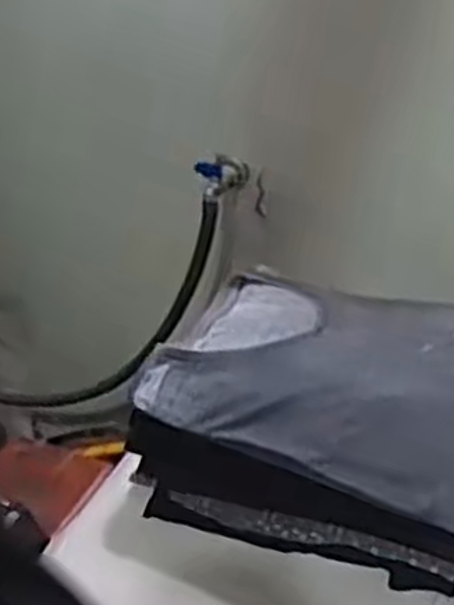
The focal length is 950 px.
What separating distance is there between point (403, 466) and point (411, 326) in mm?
155

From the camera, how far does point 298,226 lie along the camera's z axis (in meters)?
1.185

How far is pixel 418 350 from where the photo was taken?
0.833 meters

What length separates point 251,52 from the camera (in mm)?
1133

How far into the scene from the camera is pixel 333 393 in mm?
813

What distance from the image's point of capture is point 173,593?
0.898 meters

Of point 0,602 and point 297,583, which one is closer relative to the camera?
point 0,602

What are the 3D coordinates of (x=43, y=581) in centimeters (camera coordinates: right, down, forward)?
(-5.6, 8.7, 30.0)

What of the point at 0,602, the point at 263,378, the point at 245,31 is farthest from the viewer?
the point at 245,31

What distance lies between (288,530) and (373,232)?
40.5 centimetres

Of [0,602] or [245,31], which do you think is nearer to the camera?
[0,602]

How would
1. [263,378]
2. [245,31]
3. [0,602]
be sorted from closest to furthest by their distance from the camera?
[0,602]
[263,378]
[245,31]

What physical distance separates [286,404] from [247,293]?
181 millimetres

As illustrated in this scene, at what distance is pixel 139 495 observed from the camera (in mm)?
962

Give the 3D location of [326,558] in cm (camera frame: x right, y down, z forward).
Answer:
(9.3, 24.0, 87.6)

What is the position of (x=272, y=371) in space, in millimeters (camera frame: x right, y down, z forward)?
(41, 62, 855)

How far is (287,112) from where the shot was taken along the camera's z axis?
1.150 meters

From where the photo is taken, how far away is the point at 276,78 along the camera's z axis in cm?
113.5

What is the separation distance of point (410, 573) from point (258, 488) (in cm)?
16.1

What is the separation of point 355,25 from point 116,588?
64.3 cm

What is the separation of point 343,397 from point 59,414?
0.888 meters

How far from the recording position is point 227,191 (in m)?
1.206
